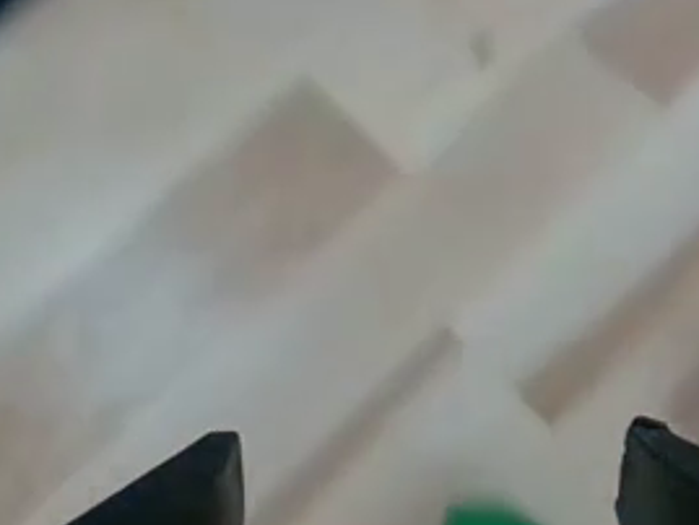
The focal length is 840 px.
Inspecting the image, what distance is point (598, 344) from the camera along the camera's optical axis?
25.4 cm

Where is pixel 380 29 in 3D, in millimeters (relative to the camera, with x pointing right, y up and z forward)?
(10, 77, 286)

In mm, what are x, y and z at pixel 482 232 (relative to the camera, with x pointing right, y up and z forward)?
(41, 9, 265)

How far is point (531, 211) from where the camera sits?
26.7 cm

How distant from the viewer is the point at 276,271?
0.262 m

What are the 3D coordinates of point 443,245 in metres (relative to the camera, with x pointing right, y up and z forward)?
(0.029, 0.005, 0.264)

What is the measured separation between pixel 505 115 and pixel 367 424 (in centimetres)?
11.0

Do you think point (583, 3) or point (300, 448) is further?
point (583, 3)

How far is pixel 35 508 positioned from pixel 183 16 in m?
0.165

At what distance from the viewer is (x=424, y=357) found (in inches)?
9.98

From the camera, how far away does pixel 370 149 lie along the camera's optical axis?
0.897 feet

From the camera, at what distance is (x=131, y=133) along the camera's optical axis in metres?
0.276

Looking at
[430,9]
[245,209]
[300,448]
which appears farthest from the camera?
[430,9]

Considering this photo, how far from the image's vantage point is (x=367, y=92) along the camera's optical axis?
11.00 inches

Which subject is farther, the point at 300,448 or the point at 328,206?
the point at 328,206

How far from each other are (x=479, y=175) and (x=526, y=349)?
5.8 centimetres

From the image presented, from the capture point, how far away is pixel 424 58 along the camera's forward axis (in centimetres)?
28.3

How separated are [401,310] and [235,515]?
163 millimetres

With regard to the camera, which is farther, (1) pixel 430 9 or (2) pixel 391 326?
(1) pixel 430 9

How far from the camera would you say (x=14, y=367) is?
25.3 cm

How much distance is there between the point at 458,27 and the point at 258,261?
0.104 metres

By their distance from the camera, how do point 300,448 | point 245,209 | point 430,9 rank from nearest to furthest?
point 300,448
point 245,209
point 430,9
